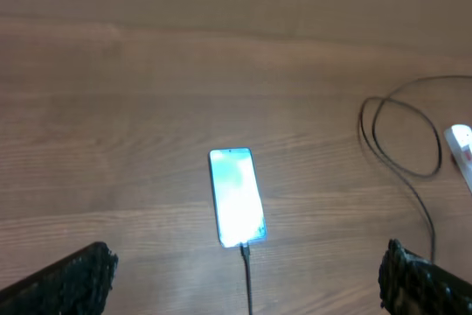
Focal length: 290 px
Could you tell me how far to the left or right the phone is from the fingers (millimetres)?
left by 19 mm
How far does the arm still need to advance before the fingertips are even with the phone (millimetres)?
305 mm
